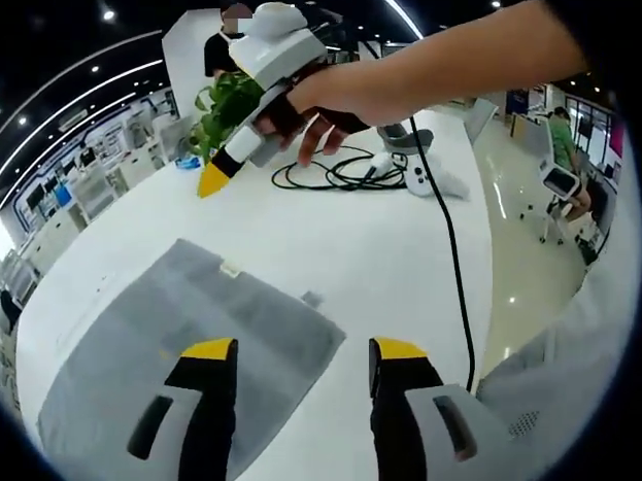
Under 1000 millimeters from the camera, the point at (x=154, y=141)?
no

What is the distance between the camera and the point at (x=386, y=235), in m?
Its depth is about 0.315 meters.

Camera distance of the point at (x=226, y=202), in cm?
I'd say 43.8 centimeters.

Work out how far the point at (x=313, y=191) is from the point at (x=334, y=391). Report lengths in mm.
It's about 354 millimeters.

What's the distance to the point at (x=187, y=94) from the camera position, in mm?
Depth: 2339 millimeters.

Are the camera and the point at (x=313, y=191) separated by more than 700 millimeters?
no

